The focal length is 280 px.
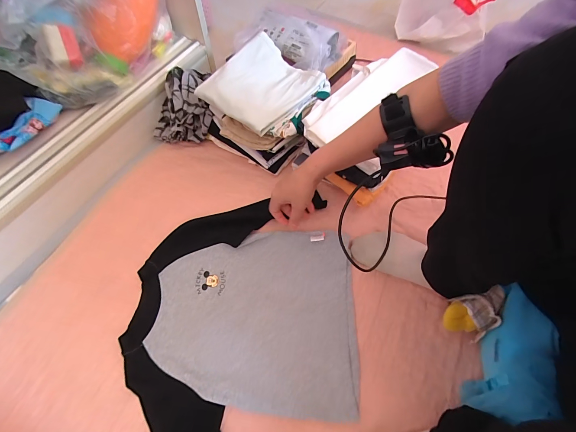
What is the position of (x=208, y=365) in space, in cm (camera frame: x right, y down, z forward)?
(-12.6, 23.8, 44.3)

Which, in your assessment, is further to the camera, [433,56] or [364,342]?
[433,56]

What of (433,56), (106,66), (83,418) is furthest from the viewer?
(433,56)

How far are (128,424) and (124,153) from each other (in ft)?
1.60

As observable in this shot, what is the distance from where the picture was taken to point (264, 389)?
16.78 inches

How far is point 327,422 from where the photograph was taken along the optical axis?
1.361 feet

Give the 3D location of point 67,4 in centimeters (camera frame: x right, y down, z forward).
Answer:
(-38.3, -36.8, 48.5)

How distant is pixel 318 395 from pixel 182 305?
268 millimetres

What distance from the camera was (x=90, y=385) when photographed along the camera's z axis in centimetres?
44.3

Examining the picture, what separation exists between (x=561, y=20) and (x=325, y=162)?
263mm

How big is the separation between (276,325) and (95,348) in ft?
1.01

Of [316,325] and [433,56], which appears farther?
[433,56]

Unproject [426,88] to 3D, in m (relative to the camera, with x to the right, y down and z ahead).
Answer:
(0.171, -0.158, 0.345)

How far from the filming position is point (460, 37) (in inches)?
33.17

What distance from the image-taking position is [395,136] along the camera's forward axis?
36.2 cm

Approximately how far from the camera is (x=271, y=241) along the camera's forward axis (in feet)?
1.79

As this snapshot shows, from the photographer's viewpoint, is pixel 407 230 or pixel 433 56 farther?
pixel 433 56

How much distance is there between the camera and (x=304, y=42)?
66.4 centimetres

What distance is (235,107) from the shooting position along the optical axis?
523 mm

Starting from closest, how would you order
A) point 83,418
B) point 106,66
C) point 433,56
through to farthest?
point 83,418 → point 106,66 → point 433,56

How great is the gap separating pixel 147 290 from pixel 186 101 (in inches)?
15.56

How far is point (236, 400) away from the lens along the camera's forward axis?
41.4cm

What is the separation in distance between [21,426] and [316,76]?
76.5 centimetres
